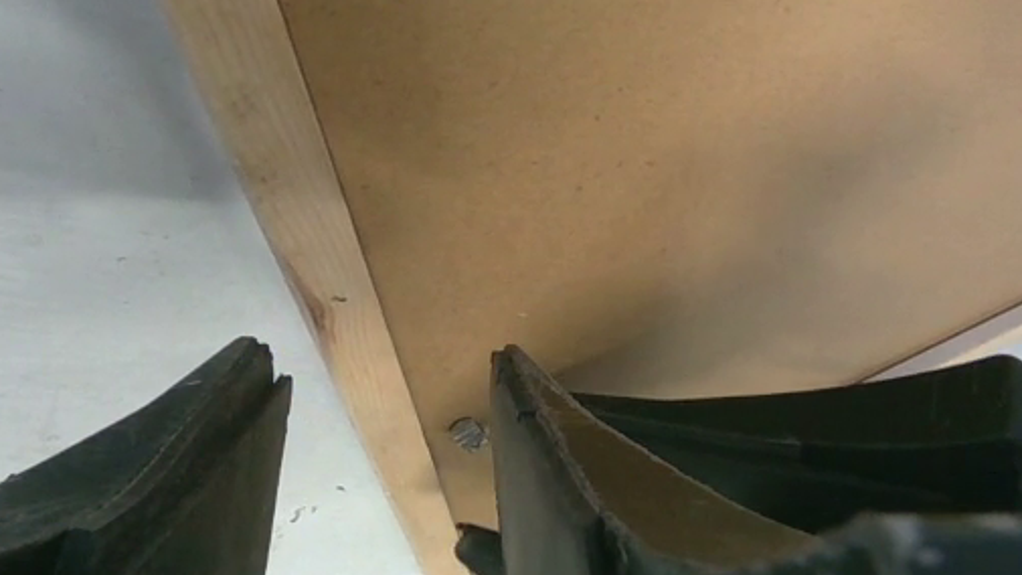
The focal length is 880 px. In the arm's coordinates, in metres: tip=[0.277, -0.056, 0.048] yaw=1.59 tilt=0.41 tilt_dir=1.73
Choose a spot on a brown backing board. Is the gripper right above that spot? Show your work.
Brown backing board: at (782, 39)
Going straight down, the gripper lands at: (330, 253)
Offset right in the image ~ 0.110 m
Offset up in the image ~ 0.013 m
Image right, in the arm's axes = (cos(yaw), sin(yaw)) = (cos(1.59), sin(1.59)) = (-0.019, 1.000)
Image up, in the arm's axes = (-sin(yaw), cos(yaw)) = (-1.000, -0.019)
Move = offset right * image right + offset up * image up = 0.110 * (-0.019, 1.000) + 0.013 * (-1.000, -0.019) = (-0.015, 0.110) m
Target = tip + move = (0.277, -0.056) + (-0.015, 0.110) = (0.262, 0.054) m
Distance to move = sqrt((-0.015)**2 + 0.110**2) = 0.111 m
Lined up (within 0.02 m)? 0.111 >= 0.02, so no
